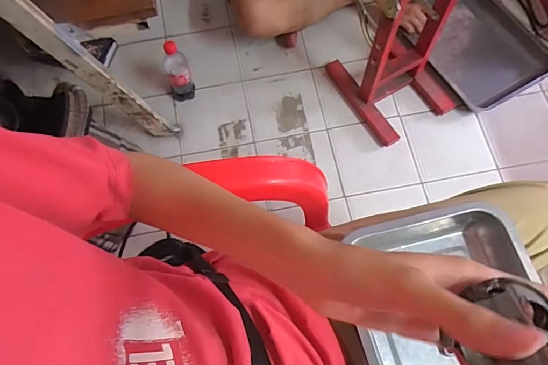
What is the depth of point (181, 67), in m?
1.085
